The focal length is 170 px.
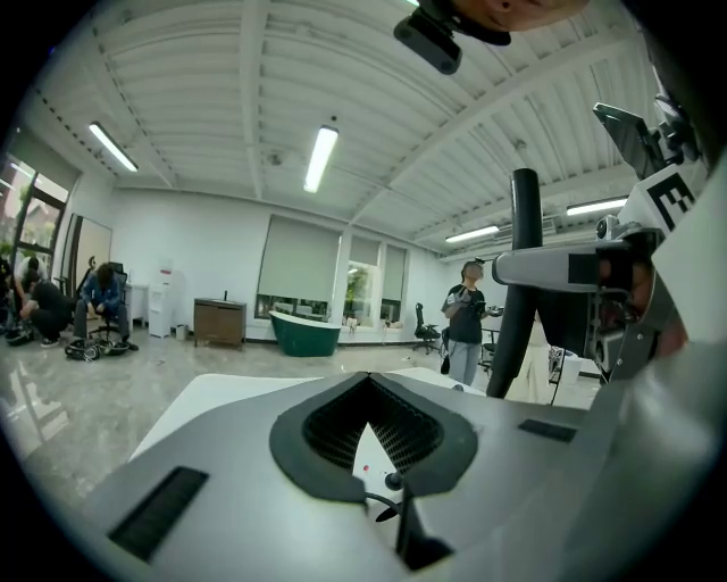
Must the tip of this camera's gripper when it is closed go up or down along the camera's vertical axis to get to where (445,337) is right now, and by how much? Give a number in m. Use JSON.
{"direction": "down", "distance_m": 0.416}

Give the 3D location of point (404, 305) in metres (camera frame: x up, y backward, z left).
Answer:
(-0.398, -4.218, -0.978)

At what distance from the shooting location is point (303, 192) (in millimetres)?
2741

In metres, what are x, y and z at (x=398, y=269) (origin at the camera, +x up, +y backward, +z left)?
(0.489, -4.244, -0.810)

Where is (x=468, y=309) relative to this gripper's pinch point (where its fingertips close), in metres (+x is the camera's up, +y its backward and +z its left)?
(-0.124, -1.247, -0.885)

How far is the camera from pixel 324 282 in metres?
3.482

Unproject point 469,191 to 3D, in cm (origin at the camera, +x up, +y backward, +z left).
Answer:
(150.5, -218.8, -159.2)

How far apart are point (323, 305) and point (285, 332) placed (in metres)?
1.162

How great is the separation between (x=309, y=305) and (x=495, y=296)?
406.8 cm

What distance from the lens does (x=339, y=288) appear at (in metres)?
3.536

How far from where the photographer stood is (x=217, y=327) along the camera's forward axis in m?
2.031

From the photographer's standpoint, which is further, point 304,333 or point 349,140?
point 304,333

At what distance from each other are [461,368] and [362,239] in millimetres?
3265

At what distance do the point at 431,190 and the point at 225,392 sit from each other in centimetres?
316.0

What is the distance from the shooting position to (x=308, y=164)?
196.9cm

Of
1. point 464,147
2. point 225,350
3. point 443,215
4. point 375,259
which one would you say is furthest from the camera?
point 375,259

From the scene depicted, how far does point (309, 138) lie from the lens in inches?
61.13

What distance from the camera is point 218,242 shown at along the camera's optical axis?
2496 millimetres

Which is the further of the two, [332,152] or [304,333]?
[304,333]

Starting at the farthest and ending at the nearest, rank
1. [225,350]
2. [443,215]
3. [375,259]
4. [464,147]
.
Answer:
[375,259] > [443,215] > [225,350] > [464,147]

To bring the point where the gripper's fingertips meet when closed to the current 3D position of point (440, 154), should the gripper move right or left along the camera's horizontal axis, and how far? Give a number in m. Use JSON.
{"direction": "right", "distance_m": 0.868}

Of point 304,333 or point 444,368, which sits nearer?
point 444,368

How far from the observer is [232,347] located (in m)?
2.248

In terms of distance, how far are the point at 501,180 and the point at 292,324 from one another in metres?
3.654

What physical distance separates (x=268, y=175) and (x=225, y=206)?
3.792 ft

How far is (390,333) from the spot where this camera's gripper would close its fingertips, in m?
4.072

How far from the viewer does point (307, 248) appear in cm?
330.0
